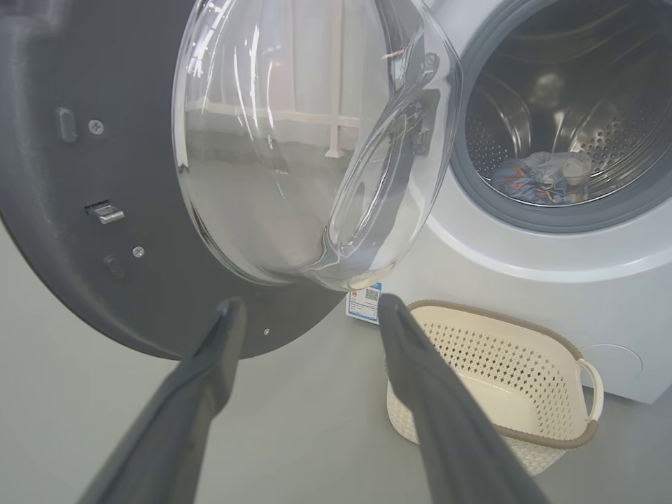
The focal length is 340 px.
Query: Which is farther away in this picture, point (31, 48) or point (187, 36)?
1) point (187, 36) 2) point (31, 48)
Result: 1
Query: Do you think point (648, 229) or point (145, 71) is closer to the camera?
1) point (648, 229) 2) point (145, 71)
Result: 2
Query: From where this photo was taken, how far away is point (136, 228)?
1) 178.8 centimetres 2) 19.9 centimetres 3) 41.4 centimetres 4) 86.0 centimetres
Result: 2
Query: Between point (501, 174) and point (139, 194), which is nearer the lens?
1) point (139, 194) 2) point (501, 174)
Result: 1
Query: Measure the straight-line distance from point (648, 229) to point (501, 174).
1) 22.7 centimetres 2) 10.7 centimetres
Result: 1
